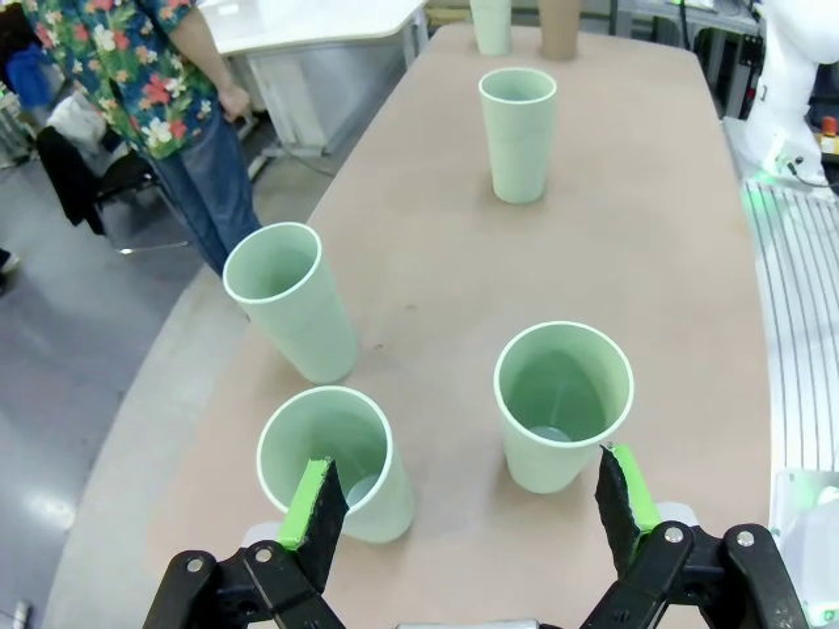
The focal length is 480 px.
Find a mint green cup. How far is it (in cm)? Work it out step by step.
Location: (278, 275)
Endpoints: (266, 332), (331, 275)
Size in the image = √((331 − 266)² + (332 − 275)²) = 86 px
Real size ≈ 7.5 cm
Depth = focal length × real size / size in the image = 480 × 7.5 / 86 = 41.9 cm
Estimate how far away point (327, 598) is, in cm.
37.0
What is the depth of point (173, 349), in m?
1.76
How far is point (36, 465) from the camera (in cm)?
152.1
